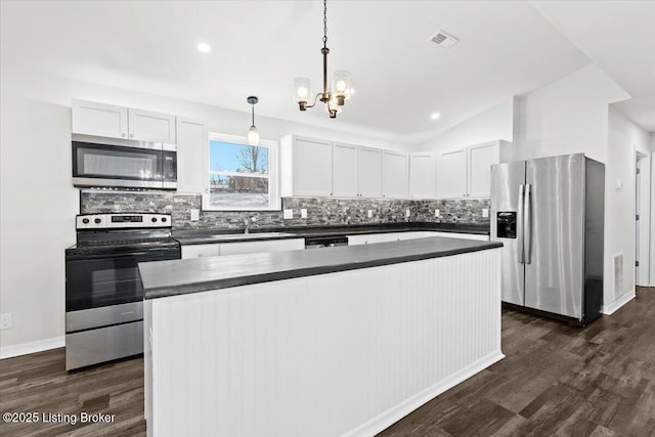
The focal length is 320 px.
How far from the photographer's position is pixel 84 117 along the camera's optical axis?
2.82 metres

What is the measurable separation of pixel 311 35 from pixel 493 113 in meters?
3.26

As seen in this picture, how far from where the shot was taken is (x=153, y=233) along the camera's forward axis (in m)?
3.29

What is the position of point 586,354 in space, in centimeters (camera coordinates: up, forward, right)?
(-116, 270, 221)

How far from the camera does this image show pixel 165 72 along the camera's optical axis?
3012 millimetres

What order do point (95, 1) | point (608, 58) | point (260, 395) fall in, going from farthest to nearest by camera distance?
point (608, 58) > point (95, 1) > point (260, 395)

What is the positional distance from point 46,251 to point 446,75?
4530 mm

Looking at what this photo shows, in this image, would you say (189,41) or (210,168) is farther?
(210,168)

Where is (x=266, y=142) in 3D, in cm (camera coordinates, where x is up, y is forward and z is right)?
(102, 427, -82)

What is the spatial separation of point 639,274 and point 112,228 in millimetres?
7319

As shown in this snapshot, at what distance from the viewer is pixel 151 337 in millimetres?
1141

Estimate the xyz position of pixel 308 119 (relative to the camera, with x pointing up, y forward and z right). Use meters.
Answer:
(1.39, 4.44, -0.27)

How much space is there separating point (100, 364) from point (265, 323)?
2140 millimetres

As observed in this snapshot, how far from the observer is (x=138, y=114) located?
3.03 metres

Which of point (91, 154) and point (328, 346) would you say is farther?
point (91, 154)

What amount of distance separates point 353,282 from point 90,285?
2.25m

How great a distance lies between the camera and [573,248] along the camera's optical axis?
342cm

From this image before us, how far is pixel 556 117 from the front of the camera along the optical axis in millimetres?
4207

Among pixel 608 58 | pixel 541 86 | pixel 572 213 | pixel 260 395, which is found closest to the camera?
pixel 260 395

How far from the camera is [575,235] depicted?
3395 mm

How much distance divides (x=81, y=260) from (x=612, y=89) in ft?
18.6

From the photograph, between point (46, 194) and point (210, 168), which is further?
point (210, 168)

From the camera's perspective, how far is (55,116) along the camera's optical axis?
2914 millimetres
